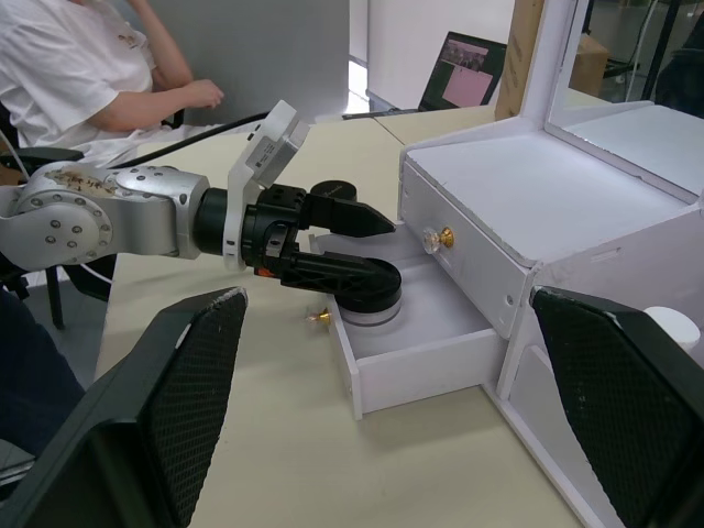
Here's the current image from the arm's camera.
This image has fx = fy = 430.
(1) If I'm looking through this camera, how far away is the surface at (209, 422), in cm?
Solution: Approximately 7.9 cm
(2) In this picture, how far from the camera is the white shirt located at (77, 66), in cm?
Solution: Approximately 98.6 cm
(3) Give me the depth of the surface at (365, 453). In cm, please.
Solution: Approximately 26.4 cm
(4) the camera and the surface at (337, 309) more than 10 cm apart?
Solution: Yes
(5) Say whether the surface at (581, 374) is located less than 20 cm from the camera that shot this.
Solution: Yes
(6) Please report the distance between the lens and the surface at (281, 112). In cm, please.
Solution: Approximately 28.5 cm
